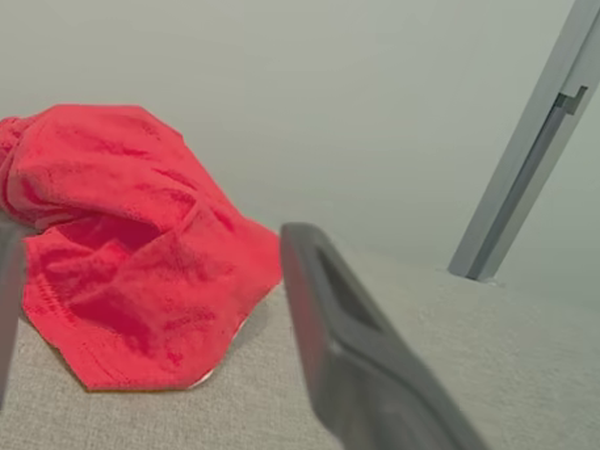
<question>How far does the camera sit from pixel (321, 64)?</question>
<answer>754 millimeters</answer>
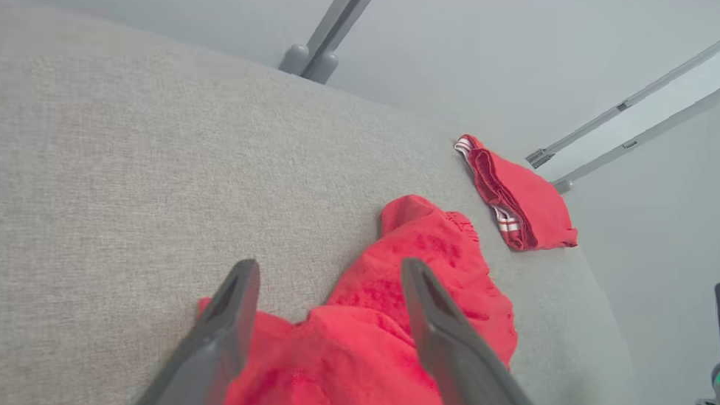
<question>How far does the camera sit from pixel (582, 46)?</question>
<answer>925 millimeters</answer>
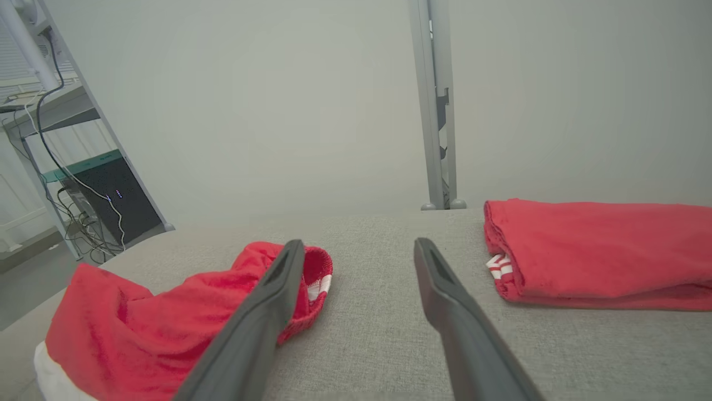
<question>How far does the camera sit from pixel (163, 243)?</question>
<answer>524 millimeters</answer>
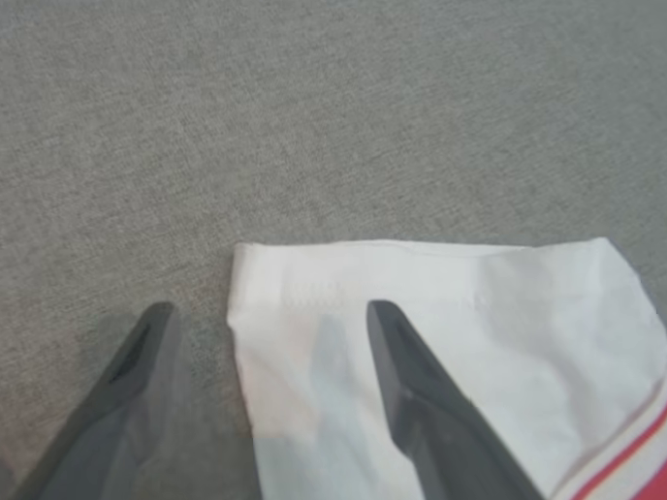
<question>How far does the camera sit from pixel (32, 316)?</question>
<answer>109 millimeters</answer>
